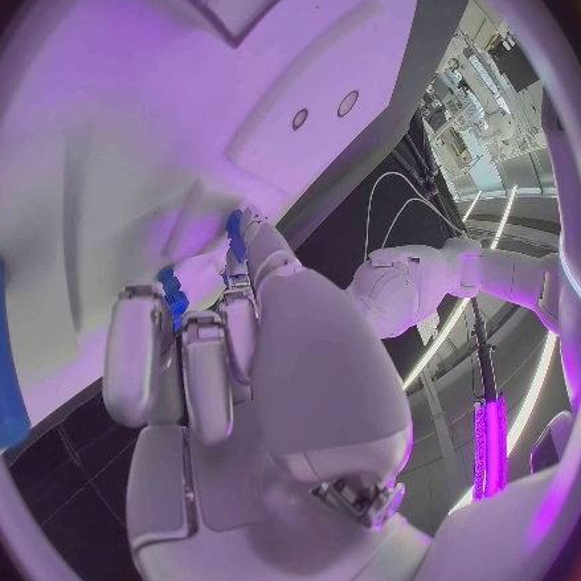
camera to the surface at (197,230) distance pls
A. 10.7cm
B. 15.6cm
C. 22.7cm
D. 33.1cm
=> A. 10.7cm
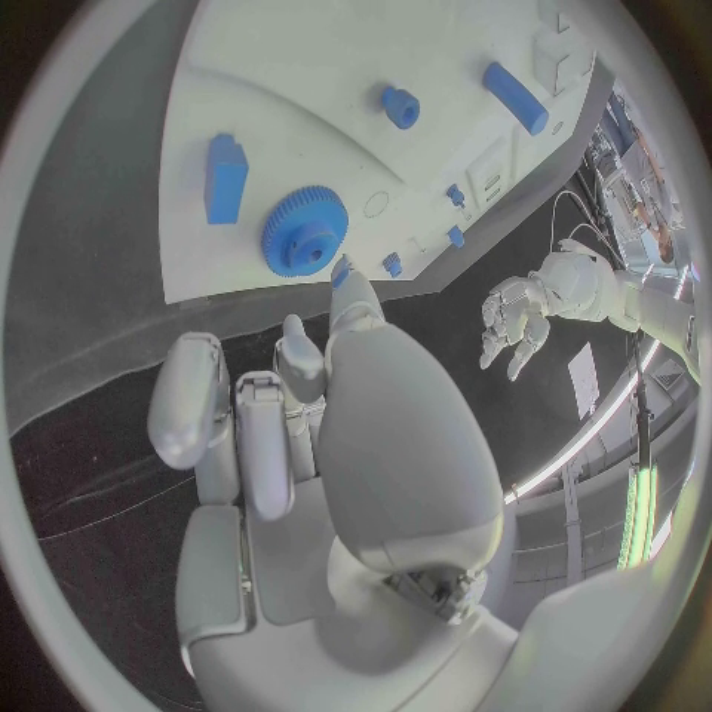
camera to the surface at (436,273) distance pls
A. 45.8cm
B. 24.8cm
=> A. 45.8cm
